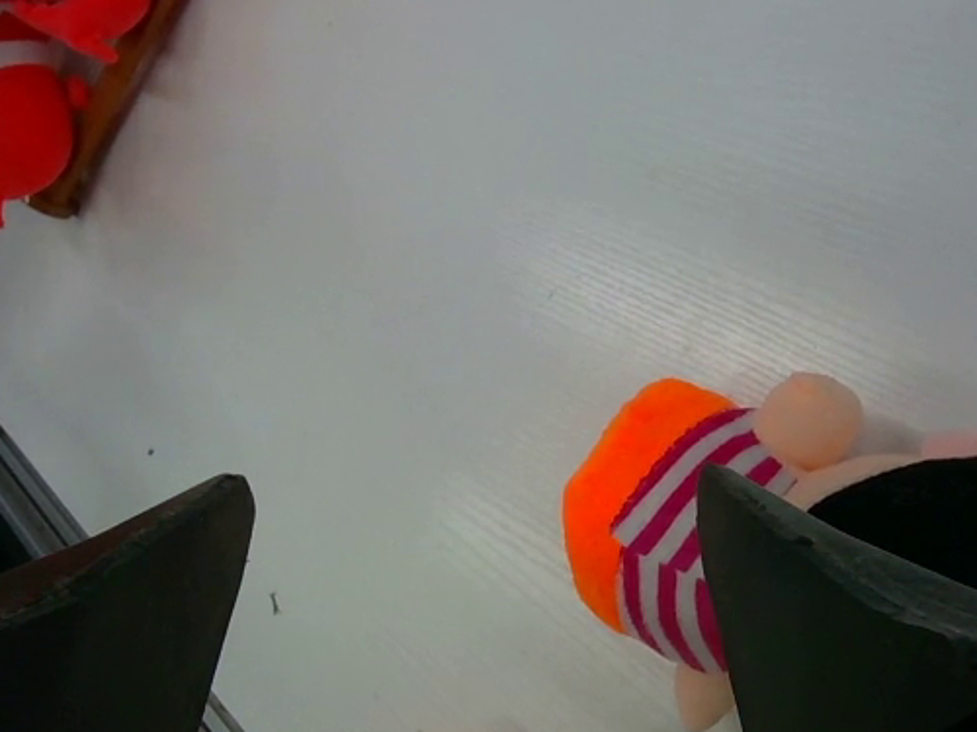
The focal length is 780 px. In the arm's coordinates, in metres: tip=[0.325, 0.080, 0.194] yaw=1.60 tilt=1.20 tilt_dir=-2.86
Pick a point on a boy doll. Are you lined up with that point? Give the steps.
Boy doll: pixel (661, 520)
Spot straight below the gripper: (660, 518)
Offset right in the image ≈ 0.000 m
Offset up in the image ≈ -0.001 m
Image right, in the arm's axes = (cos(yaw), sin(yaw)) = (cos(1.60), sin(1.60)) = (-0.029, 1.000)
Image up, in the arm's axes = (-sin(yaw), cos(yaw)) = (-1.000, -0.029)
Move = offset right × image right + offset up × image up = 0.000 × (-0.029, 1.000) + (-0.001) × (-1.000, -0.029) = (0.001, 0.000) m
Goal = tip + move = (0.325, 0.080) + (0.001, 0.000) = (0.326, 0.080) m
Distance to move = √(0.001² + 0.000²) = 0.001 m
Lined up (within 0.02 m)? 0.001 < 0.02, so yes
